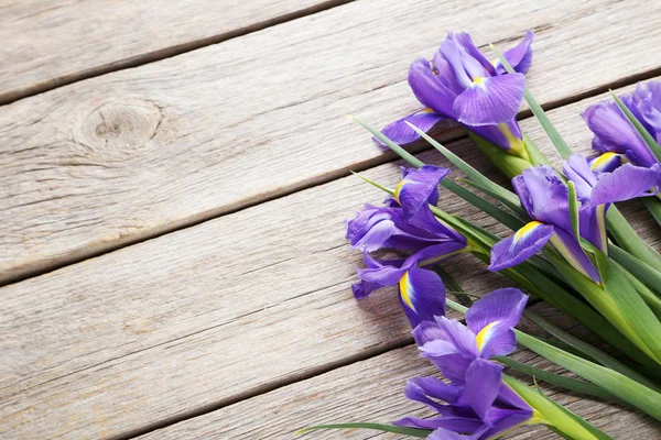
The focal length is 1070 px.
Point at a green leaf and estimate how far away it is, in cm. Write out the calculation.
Pixel: (371, 427)
Edges: (298, 430), (431, 431)
Apparent size = sqrt((431 - 298)^2 + (431 - 430)^2) = 133 px
Real size: about 7.0 cm
Distance from the camera = focal length * real size / apparent size = 1070 * 7.0 / 133 = 56.3 cm
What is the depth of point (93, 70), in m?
0.745
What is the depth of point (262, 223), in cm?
68.7
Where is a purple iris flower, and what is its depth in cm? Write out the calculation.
Pixel: (557, 210)
Edges: (491, 254), (657, 164)
Apparent size = sqrt((657 - 491)^2 + (254 - 164)^2) = 189 px
Real size: about 9.7 cm
Distance from the camera = focal length * real size / apparent size = 1070 * 9.7 / 189 = 54.9 cm
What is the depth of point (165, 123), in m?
0.721
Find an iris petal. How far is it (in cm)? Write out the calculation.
Pixel: (490, 100)
Edges: (455, 116), (524, 85)
Apparent size = sqrt((524 - 455)^2 + (116 - 85)^2) = 76 px
Real size: about 4.3 cm
Distance from the camera = focal length * real size / apparent size = 1070 * 4.3 / 76 = 60.5 cm
